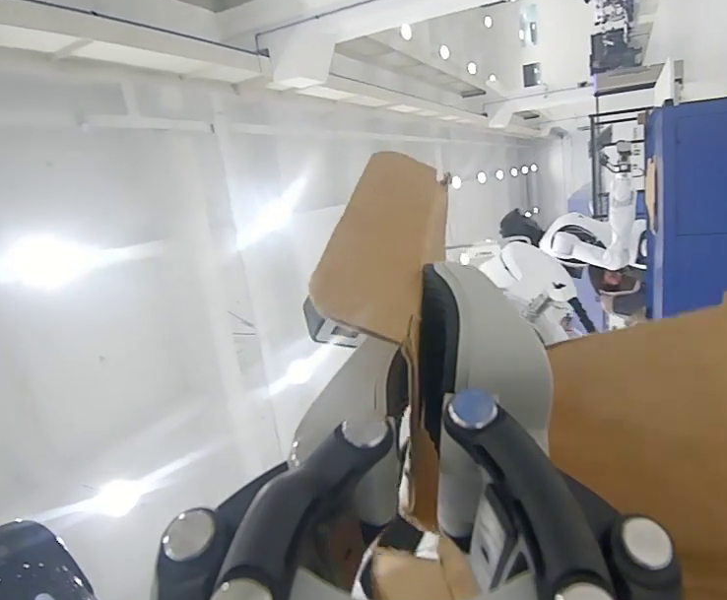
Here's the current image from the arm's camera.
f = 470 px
camera to point (159,272) distance pls
=> 3.96 meters
Quick one: depth of point (386,398)?
=> 0.10 meters
Report the depth value at point (280,370).
=> 4.73 meters
What is the depth value of point (112,135)?
=> 3.75 meters
Tell me how far into the scene point (23,366) sits, measured from the camera.
=> 3.22 meters
Can you tell how far point (183,268) is from the camera?
=> 4.12 meters
